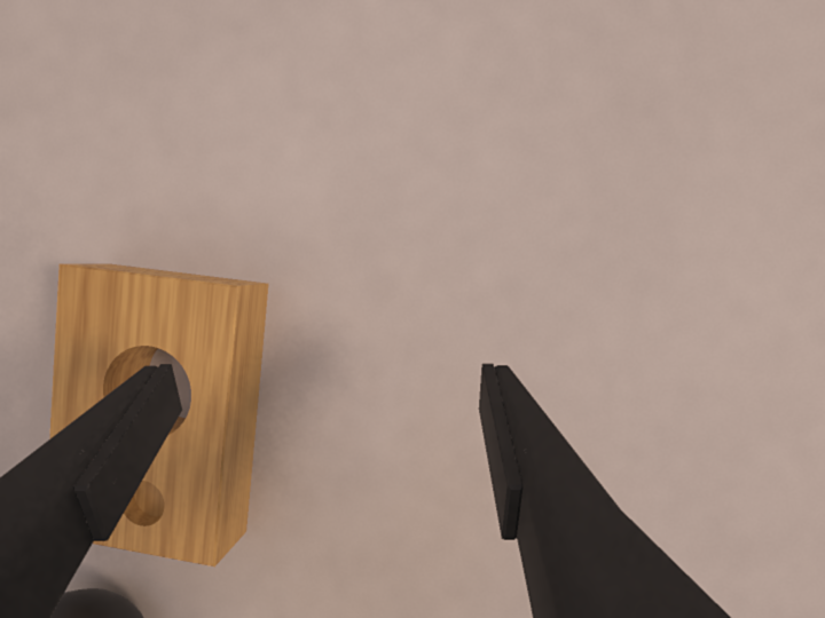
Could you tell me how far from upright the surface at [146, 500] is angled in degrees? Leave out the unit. 90
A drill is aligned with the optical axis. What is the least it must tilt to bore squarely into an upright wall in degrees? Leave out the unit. 81
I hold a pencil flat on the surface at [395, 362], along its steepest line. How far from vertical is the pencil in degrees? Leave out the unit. 90
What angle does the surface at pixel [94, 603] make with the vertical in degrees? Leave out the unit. 3
